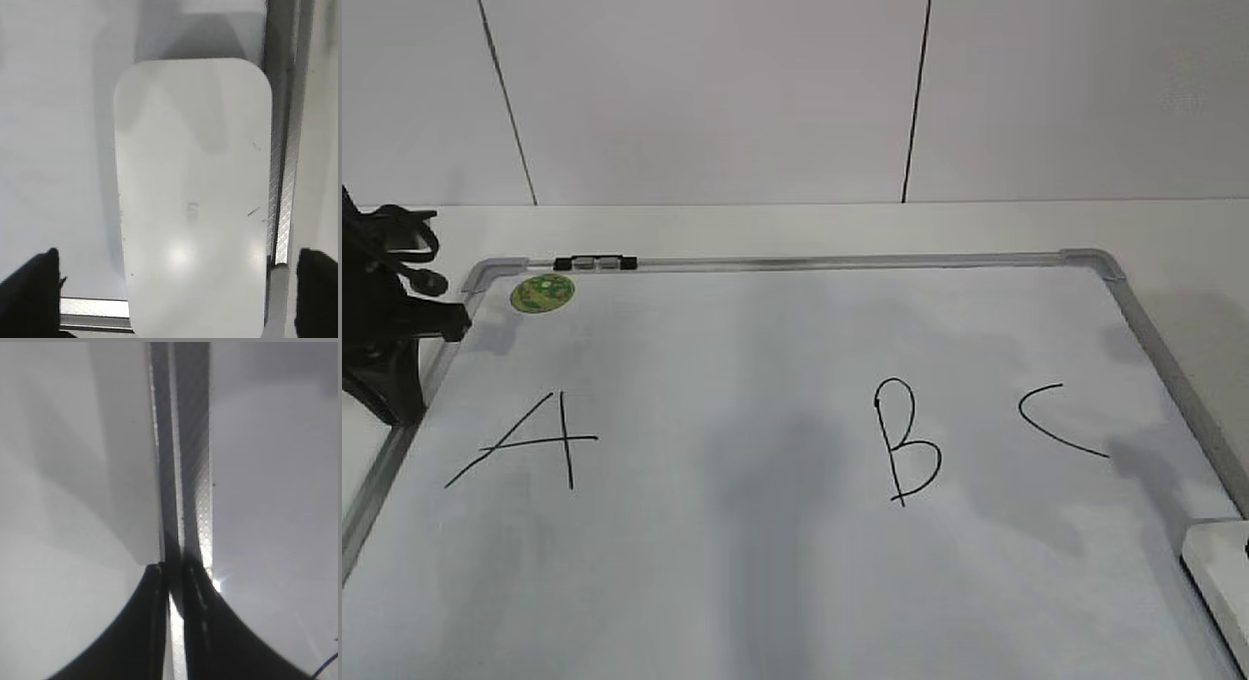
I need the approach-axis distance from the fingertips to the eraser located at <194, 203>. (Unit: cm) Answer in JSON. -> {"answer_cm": 5.7}
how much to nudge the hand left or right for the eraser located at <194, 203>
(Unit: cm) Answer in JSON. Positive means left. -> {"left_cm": -0.9}
